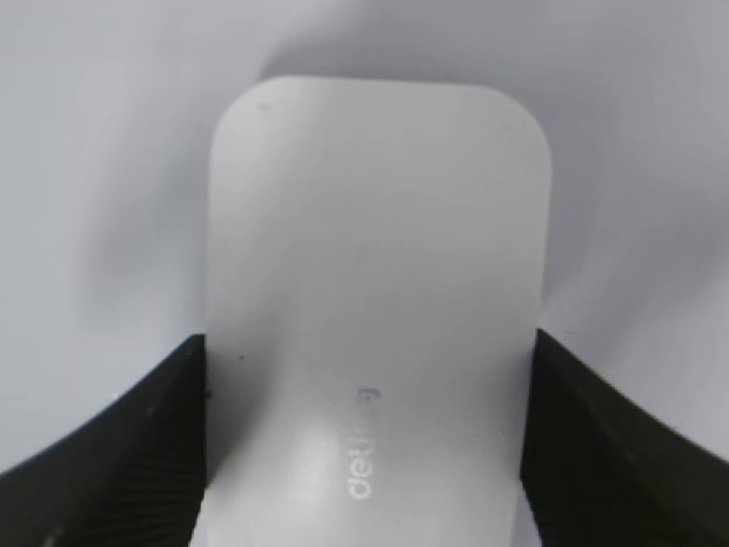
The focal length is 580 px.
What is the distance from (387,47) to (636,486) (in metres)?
0.104

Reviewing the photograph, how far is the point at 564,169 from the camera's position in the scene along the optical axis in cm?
14.2

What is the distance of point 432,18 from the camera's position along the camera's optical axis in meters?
0.133

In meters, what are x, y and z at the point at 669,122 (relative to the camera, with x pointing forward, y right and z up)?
(0.140, 0.075, 0.037)

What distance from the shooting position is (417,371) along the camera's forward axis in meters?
0.105

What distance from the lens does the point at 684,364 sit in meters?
0.154

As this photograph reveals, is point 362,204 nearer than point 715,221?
Yes

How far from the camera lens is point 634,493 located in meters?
0.071

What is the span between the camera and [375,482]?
10.9cm

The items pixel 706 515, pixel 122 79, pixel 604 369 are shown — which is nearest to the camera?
pixel 706 515

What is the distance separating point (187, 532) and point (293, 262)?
4.9 cm

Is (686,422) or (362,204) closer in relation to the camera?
(362,204)

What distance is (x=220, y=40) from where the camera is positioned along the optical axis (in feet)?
0.429

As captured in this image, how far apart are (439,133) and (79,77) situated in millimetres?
87

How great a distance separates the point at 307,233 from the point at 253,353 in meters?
0.024

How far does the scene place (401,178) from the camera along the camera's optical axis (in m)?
0.099

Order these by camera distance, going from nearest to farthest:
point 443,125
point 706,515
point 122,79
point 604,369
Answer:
point 706,515 < point 443,125 < point 122,79 < point 604,369

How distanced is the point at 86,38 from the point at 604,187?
12.7cm

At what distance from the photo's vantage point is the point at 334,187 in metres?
0.100

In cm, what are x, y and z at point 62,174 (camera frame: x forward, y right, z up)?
(13.7, -7.1, 2.3)

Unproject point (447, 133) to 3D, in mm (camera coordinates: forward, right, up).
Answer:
(98, 14, 24)

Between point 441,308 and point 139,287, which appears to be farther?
point 139,287
